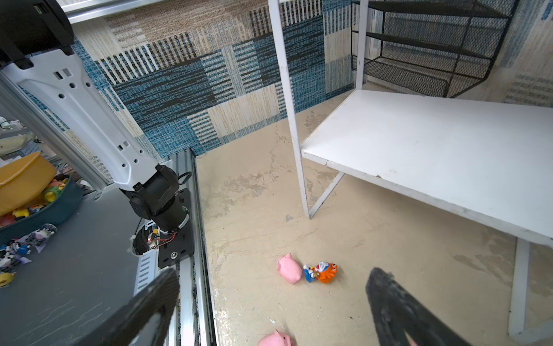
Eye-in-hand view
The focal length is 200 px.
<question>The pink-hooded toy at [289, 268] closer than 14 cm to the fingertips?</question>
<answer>No</answer>
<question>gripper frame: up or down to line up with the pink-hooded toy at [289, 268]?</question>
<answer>Down</answer>
